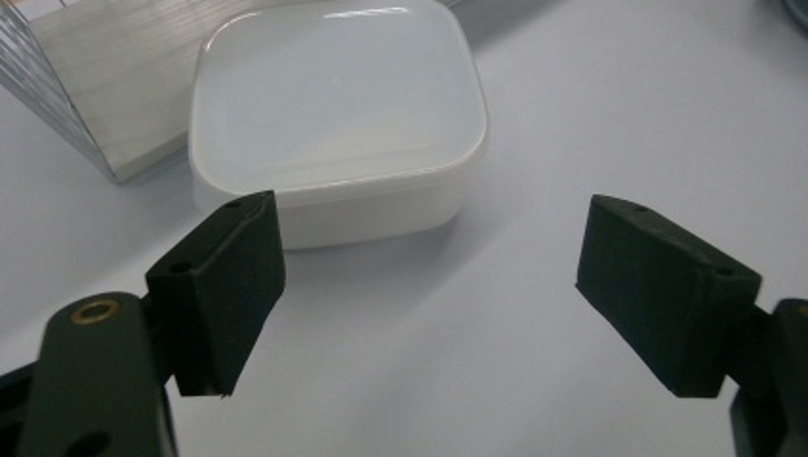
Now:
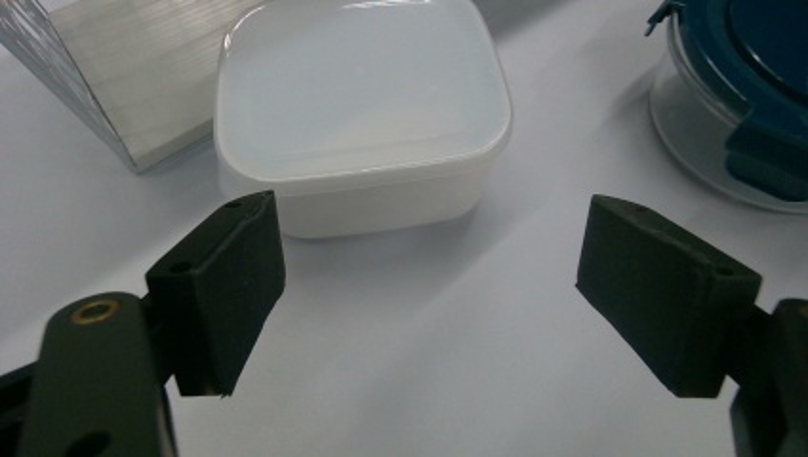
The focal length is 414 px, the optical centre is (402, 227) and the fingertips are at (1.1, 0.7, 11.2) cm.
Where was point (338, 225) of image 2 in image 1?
[321, 236]
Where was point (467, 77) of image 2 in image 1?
[443, 88]
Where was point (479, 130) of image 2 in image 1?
[457, 141]
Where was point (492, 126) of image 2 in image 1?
[470, 137]
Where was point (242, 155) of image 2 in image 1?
[218, 168]
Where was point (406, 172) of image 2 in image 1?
[384, 184]
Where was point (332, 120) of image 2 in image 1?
[309, 132]
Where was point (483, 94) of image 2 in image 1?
[458, 105]
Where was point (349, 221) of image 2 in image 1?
[332, 232]
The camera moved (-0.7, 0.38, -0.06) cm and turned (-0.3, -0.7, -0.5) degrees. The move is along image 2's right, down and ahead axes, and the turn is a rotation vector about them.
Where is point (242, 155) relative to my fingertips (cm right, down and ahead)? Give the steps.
Same point in image 1: (218, 168)
Lens distortion: small
Without the rotation = (218, 168) rotated by (0.3, 0.7, 0.5) degrees = (224, 165)
Disparity in x = 224 − 242 = -18 px
Pixels from centre = 224 − 402 = -178 px
Depth = (focal length × move right − pixels from centre × move ahead) / disparity = (414 × (-0.7) − (-178) × (-0.06)) / (-18) = (-289.8 − 10.68) / (-18) = -300.48 / (-18) = 16.7 cm
Right of the camera = (x − centre x) × depth / focal length = (242 − 402) × 16.7 / 414 = -6.5 cm
Down from the camera = (y − centre y) × depth / focal length = (155 − 227) × 16.7 / 414 = -2.9 cm
From the fingertips = (right, down, depth) − fingertips = (-6.5, -2.9, 16.7) − (1.1, 0.7, 11.2) = (-7.6, -3.6, 5.5) cm
Between the fingers? no
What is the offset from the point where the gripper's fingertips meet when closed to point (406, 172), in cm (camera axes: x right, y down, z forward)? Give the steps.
Same point in image 1: (384, 184)
Lens distortion: small
Without the rotation = (384, 184) rotated by (0.3, 0.7, 0.5) degrees = (389, 182)
Disparity in x = 389 − 406 = -17 px
Pixels from centre = 389 − 402 = -13 px
Depth = (focal length × move right − pixels from centre × move ahead) / disparity = (414 × (-0.7) − (-13) × (-0.06)) / (-17) = (-289.8 − 0.78) / (-17) = -290.58 / (-17) = 17.1 cm
Right of the camera = (x − centre x) × depth / focal length = (406 − 402) × 17.1 / 414 = 0.2 cm
Down from the camera = (y − centre y) × depth / focal length = (172 − 227) × 17.1 / 414 = -2.3 cm
From the fingertips = (right, down, depth) − fingertips = (0.2, -2.3, 17.1) − (1.1, 0.7, 11.2) = (-0.9, -3.0, 5.9) cm
Between the fingers? no
